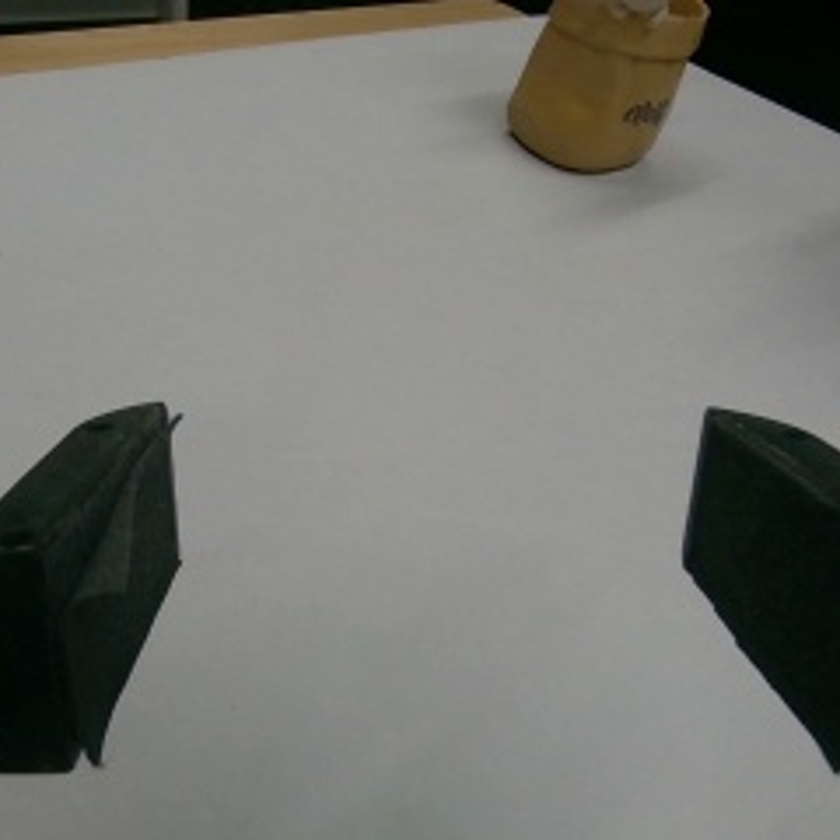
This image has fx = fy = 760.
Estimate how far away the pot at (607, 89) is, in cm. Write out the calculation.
Real size: about 7.3 cm
Opposite edges: (536, 45), (668, 100)
Size in the image = sqrt((668 - 536)^2 + (100 - 45)^2) = 143 px
Depth = focal length * real size / size in the image = 760 * 7.3 / 143 = 38.8 cm
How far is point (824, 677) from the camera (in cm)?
7.8
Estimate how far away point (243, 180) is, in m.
0.34
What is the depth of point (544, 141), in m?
0.39
